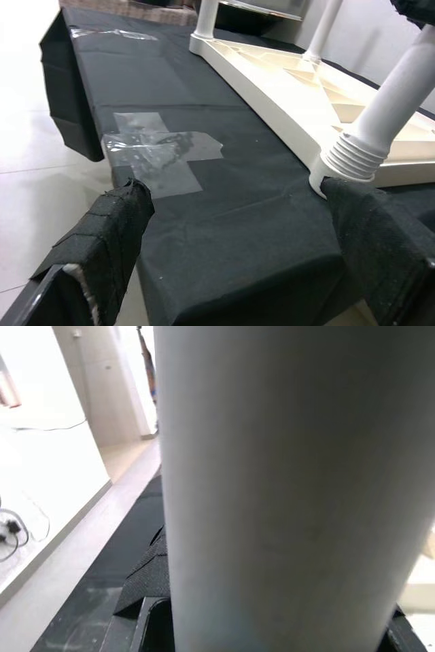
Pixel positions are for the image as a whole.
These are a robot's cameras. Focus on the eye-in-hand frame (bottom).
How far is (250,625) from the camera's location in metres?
0.058

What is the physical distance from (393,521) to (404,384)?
0.076 ft

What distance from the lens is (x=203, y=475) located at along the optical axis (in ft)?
0.160

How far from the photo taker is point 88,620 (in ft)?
1.165

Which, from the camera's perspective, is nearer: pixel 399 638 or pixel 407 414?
pixel 407 414

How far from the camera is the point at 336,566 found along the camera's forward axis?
51mm

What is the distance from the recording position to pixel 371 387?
0.130 feet

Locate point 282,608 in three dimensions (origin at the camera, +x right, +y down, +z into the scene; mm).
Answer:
(13, 25, 55)

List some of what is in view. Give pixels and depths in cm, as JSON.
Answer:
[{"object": "leg", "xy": [286, 489], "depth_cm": 4.5}]

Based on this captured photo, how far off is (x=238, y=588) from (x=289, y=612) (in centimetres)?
1.2

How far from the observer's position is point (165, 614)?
64 mm

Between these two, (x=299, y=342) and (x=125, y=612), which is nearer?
(x=299, y=342)

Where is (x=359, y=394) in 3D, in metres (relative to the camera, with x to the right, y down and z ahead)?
(0.021, -0.014, 0.040)

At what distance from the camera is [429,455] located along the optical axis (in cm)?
4.4

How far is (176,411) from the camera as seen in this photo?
0.157ft

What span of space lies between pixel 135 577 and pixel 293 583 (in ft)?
0.126
